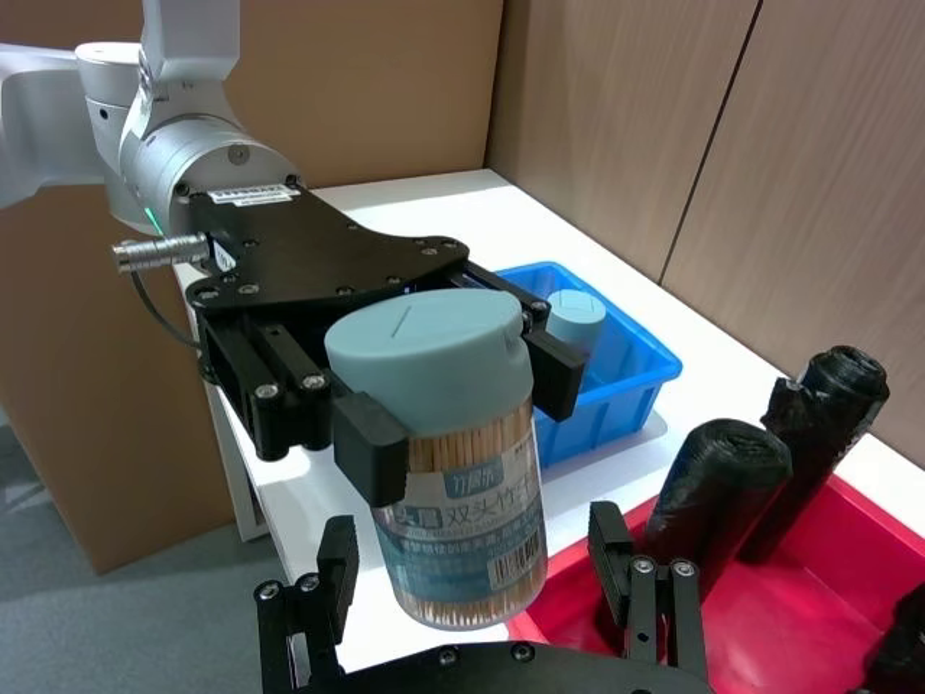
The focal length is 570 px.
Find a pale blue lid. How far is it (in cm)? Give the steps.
Position in the image: (441, 354)
Edge pixels: (346, 381), (522, 342)
Apparent size = √((522 - 346)² + (381 - 342)²) = 180 px
Physical size ≈ 4.1 cm
Depth = focal length × physical size / apparent size = 570 × 4.1 / 180 = 13.0 cm
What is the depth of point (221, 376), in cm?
14.5
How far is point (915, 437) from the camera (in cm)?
48.1
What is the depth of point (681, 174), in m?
0.618
